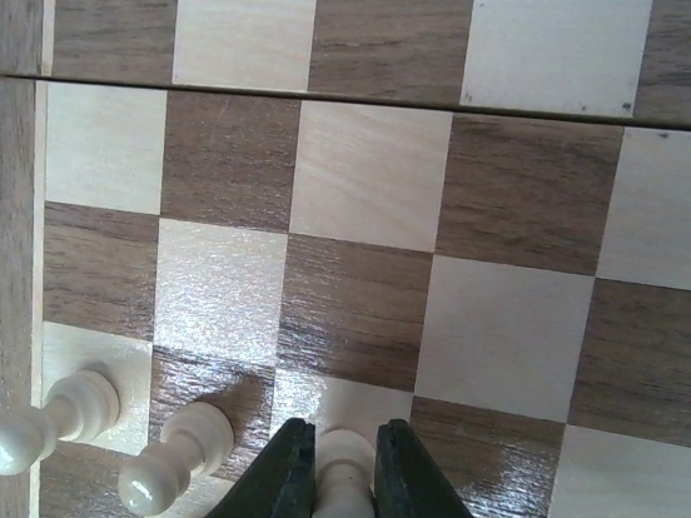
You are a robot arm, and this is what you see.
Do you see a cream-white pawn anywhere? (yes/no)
Yes.
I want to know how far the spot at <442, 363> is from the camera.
Roughly 3.9 inches.
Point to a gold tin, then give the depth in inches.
Gold tin not found.
